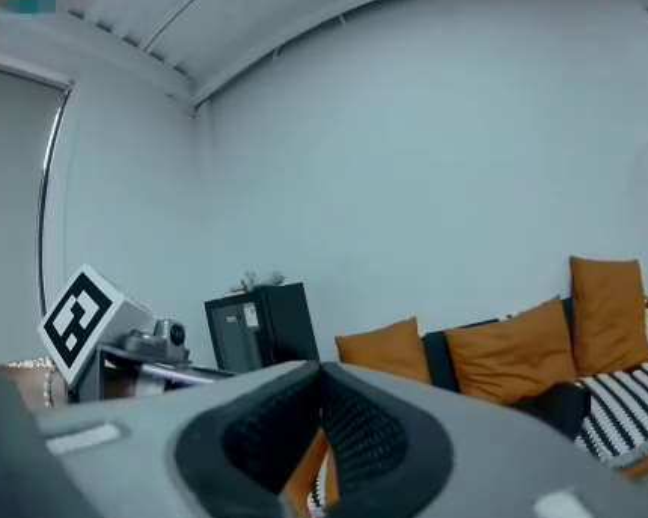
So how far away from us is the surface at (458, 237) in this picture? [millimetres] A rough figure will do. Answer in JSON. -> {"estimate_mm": 985}
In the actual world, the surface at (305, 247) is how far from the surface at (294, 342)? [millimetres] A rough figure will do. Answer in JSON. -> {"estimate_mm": 527}
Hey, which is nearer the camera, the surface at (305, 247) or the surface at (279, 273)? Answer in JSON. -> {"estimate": "surface at (279, 273)"}
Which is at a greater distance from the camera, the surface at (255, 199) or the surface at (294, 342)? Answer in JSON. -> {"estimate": "surface at (255, 199)"}
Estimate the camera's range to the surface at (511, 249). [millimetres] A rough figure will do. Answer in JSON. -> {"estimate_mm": 883}
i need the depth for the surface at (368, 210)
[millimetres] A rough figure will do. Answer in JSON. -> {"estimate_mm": 1164}
